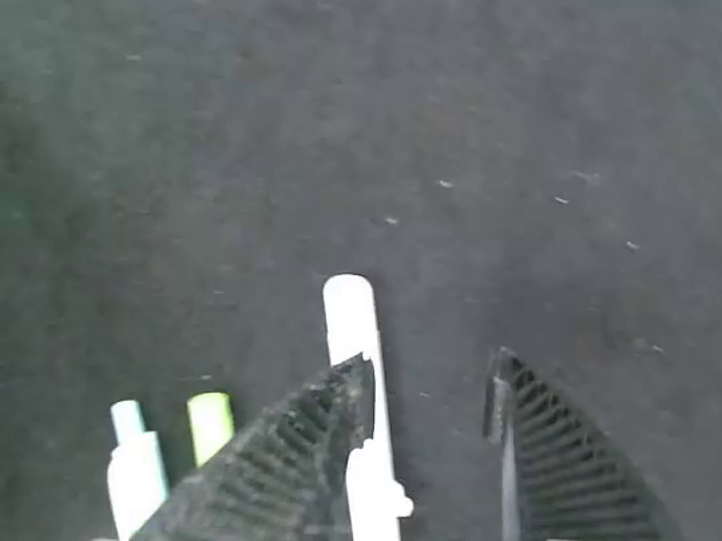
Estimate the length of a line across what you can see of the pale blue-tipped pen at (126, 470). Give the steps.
True size ≈ 1.6 cm
Endpoints: (107, 474), (162, 463)
Size in the image = √((162 - 107)² + (474 - 463)²) = 56 px
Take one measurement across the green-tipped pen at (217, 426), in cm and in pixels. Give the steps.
True size ≈ 1.2 cm
Endpoints: (189, 431), (234, 424)
Size in the image = √((234 - 189)² + (431 - 424)²) = 46 px
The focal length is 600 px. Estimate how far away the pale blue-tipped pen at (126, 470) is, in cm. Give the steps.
Depth = focal length × true size / size in the image = 600 × 1.6 / 56 = 17.1 cm
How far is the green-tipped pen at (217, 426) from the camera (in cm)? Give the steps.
Depth = focal length × true size / size in the image = 600 × 1.2 / 46 = 15.7 cm
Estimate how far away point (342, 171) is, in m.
0.160
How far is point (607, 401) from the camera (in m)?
0.181
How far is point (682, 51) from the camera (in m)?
0.159
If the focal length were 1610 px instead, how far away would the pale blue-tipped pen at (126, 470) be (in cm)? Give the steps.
Depth = focal length × true size / size in the image = 1610 × 1.6 / 56 = 46.0 cm
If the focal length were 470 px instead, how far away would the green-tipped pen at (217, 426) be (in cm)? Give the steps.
Depth = focal length × true size / size in the image = 470 × 1.2 / 46 = 12.3 cm
